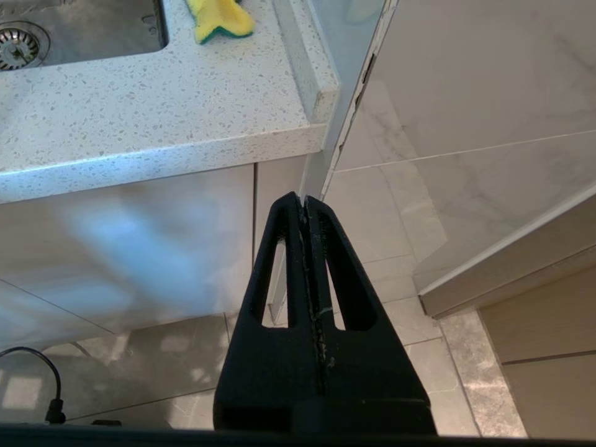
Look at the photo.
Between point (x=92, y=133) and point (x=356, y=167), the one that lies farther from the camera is point (x=356, y=167).
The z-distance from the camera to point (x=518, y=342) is 31.8 inches.
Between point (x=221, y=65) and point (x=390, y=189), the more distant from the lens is point (x=390, y=189).
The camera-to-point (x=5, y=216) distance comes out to 13.2 inches.
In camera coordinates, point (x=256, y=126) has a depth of 11.6 inches.
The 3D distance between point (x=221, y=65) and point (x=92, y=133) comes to 4.7 inches.
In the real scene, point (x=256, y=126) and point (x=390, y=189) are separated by 6.2 inches, point to point.
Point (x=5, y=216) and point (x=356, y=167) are 12.3 inches apart.
